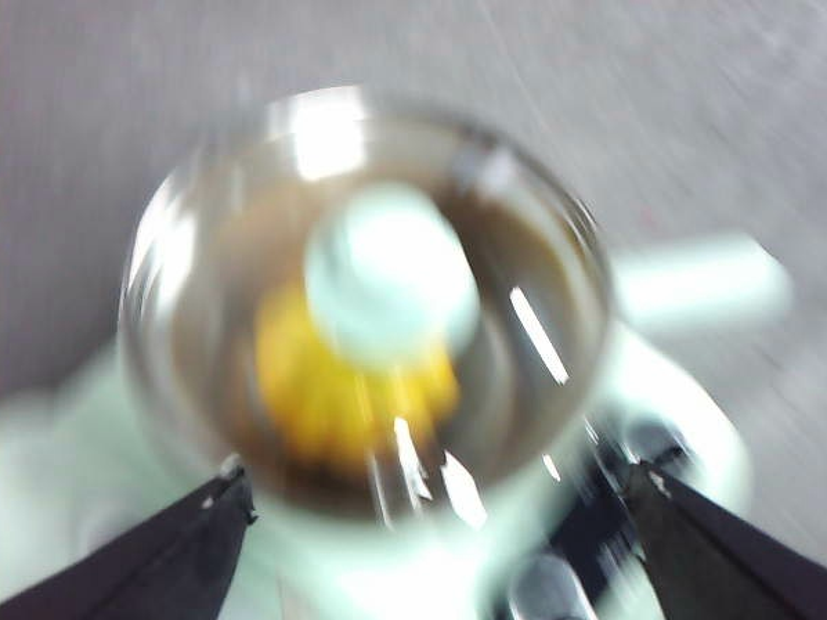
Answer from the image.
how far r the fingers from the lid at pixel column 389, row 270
62 mm
